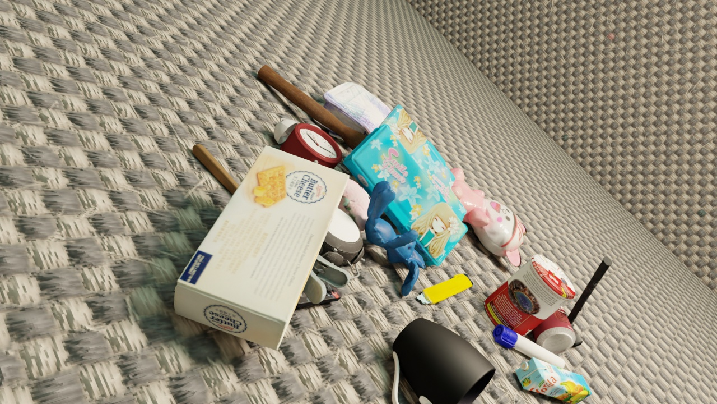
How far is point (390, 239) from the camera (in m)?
0.700
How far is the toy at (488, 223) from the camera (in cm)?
103.3
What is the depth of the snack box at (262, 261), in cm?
52.7
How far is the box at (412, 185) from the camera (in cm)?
84.0
